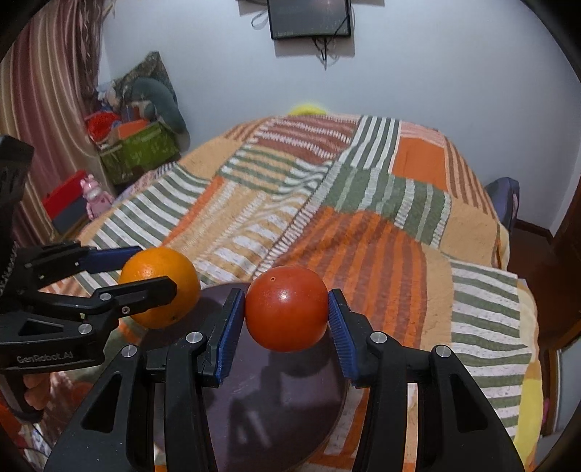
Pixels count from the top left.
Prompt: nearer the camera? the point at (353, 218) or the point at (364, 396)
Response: The point at (364, 396).

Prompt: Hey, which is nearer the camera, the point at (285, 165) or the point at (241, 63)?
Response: The point at (285, 165).

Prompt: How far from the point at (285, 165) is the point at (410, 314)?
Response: Approx. 32.1 centimeters.

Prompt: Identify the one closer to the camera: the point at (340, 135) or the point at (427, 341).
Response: The point at (427, 341).

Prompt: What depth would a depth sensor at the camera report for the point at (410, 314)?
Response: Approx. 18.0 centimeters.

